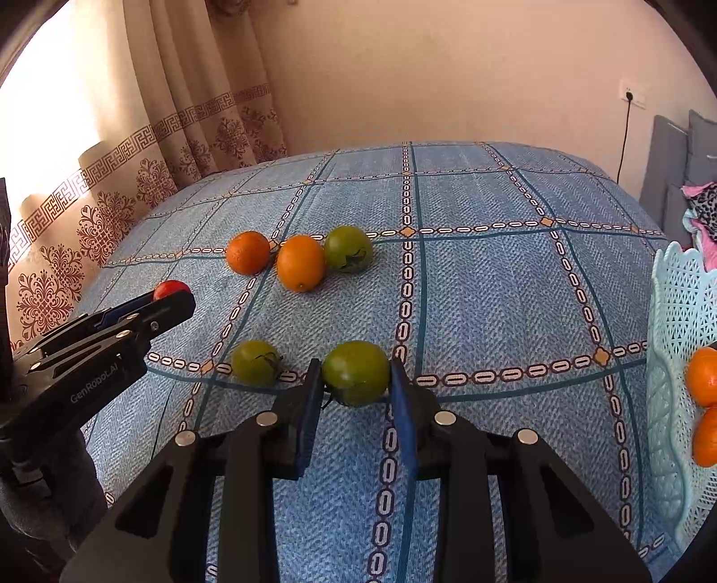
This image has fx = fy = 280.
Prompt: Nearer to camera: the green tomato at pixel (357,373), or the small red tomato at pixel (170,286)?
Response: the green tomato

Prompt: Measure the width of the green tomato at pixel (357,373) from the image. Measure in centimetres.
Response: 2.7 centimetres

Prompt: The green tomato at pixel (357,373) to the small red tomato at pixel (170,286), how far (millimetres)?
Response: 129 millimetres

